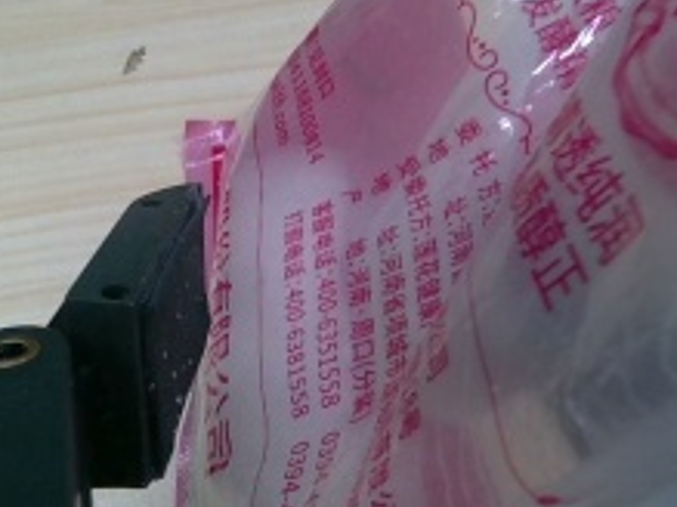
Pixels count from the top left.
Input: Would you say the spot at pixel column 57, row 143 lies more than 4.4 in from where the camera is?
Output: yes
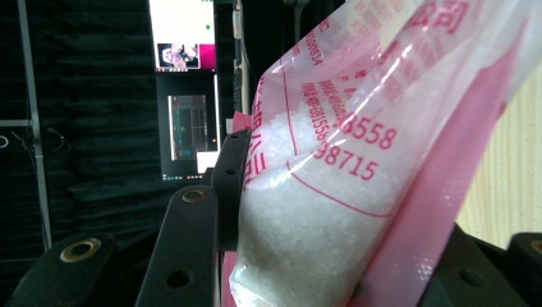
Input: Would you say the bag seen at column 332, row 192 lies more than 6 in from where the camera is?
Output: no
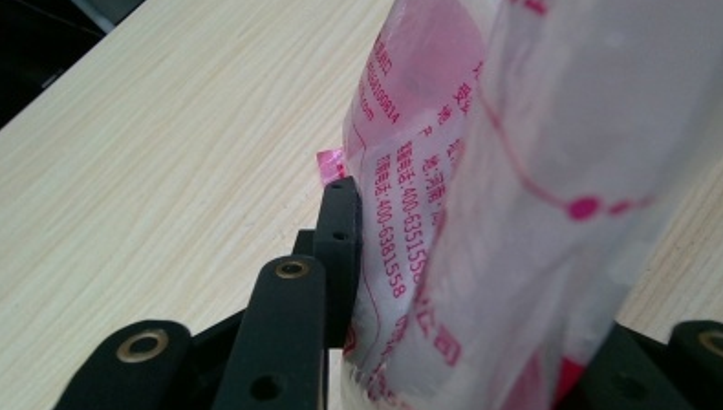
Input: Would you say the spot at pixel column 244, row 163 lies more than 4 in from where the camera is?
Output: yes
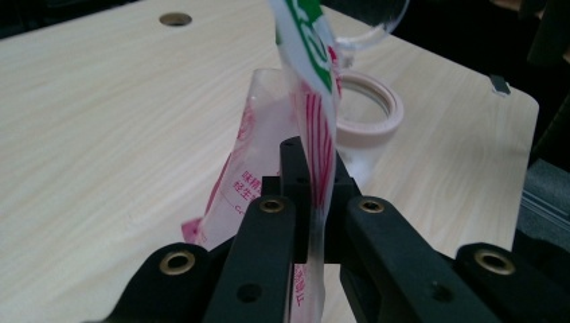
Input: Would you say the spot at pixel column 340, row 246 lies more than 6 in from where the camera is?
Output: no
